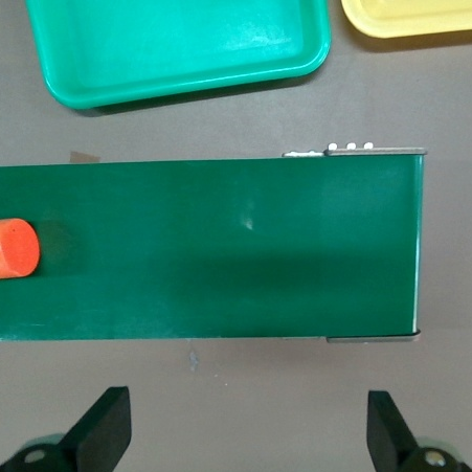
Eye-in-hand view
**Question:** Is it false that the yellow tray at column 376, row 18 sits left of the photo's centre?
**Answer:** yes

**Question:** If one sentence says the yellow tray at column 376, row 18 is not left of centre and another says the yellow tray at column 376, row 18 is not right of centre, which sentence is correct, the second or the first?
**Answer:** the first

